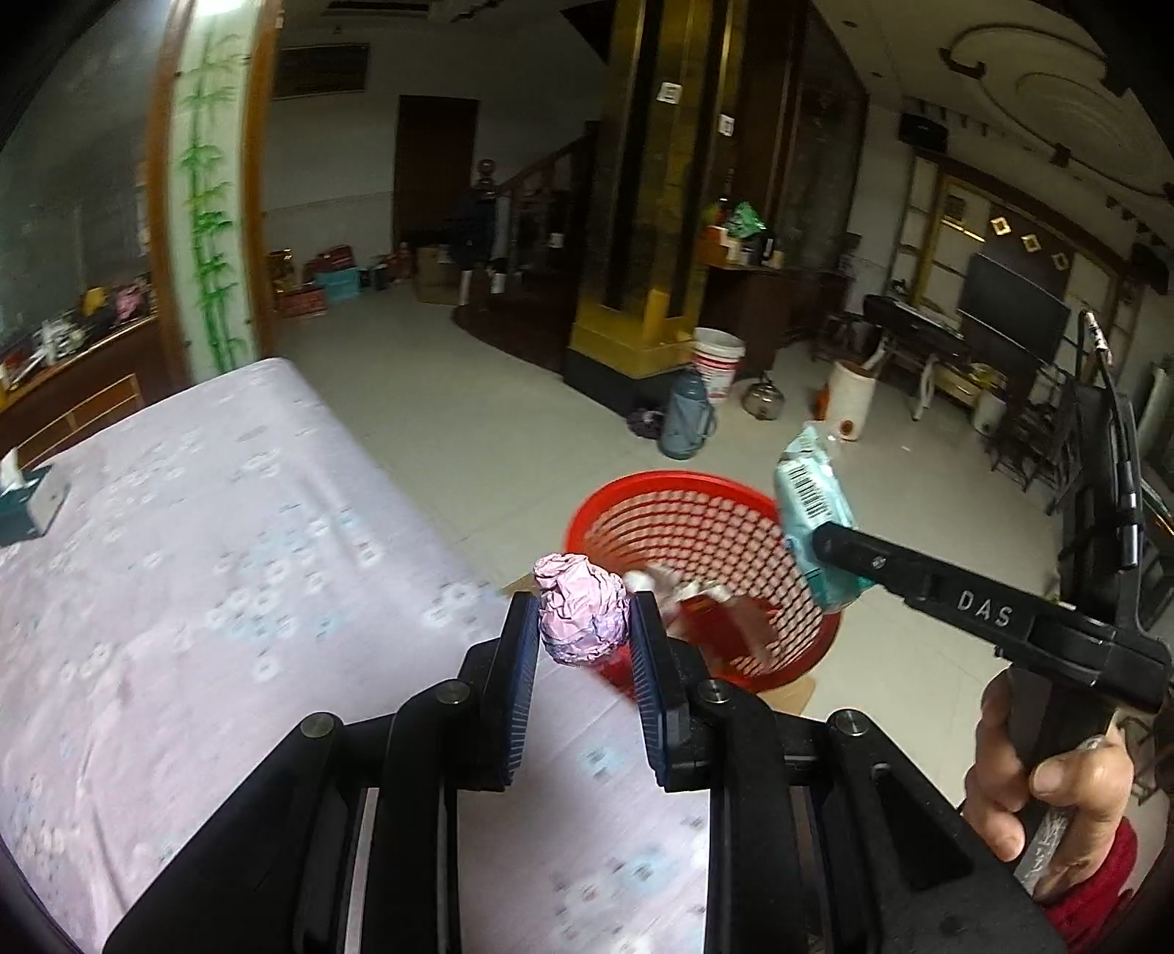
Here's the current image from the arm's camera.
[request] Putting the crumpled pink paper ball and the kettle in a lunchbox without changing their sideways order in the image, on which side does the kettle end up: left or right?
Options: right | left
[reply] right
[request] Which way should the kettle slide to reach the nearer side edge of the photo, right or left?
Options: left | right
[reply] right
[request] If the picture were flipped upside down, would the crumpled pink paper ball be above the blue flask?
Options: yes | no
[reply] yes
